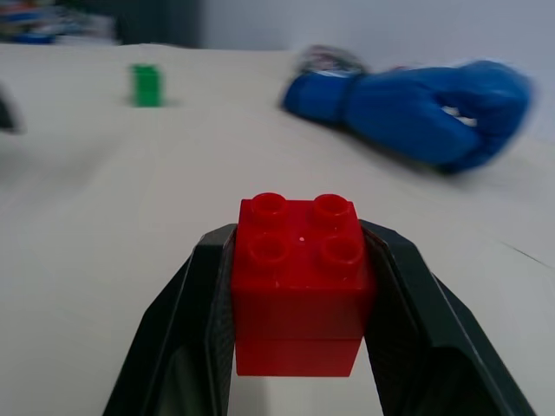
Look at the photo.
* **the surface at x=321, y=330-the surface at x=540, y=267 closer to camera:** surface at x=321, y=330
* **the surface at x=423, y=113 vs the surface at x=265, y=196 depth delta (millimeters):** 237
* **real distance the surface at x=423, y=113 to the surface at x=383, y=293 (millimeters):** 302
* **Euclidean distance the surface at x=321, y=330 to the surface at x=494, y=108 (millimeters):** 315
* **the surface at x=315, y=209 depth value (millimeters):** 83
